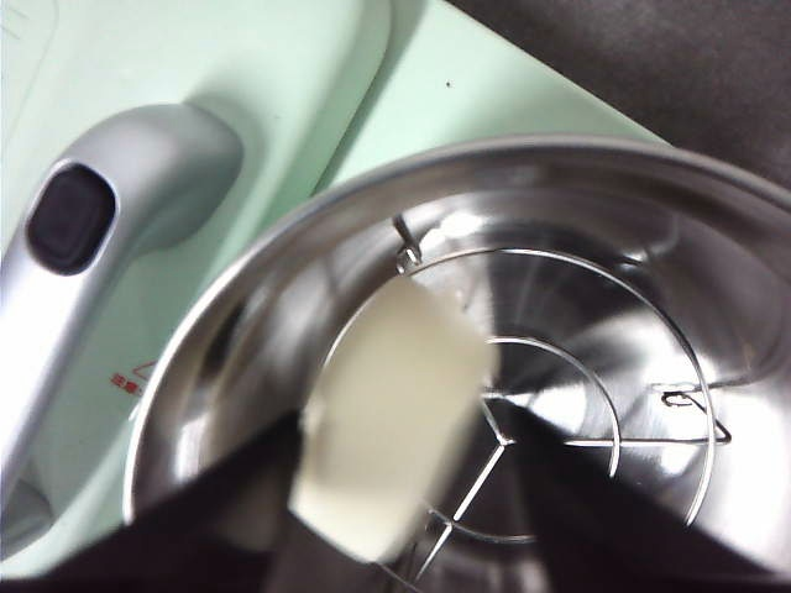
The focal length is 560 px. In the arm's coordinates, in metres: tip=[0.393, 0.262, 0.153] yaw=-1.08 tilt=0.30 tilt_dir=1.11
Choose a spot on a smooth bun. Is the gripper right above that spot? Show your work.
Smooth bun: at (389, 421)
Going straight down, the gripper lands at: (409, 428)
Error right in the picture ≈ -0.003 m
Error up in the picture ≈ 0.006 m
Picture right, in the arm's axes = (cos(yaw), sin(yaw)) = (cos(-1.08), sin(-1.08)) = (0.471, -0.882)
Picture up, in the arm's axes = (-sin(yaw), cos(yaw)) = (0.882, 0.471)
Move = error right × picture right + error up × picture up = -0.003 × (0.471, -0.882) + 0.006 × (0.882, 0.471) = (0.004, 0.005) m
Goal = tip + move = (0.393, 0.262) + (0.004, 0.005) = (0.397, 0.267) m
Length of the move = √(0.004² + 0.005²) = 0.006 m
Lined up (within 0.02 m)? 0.006 < 0.02, so yes
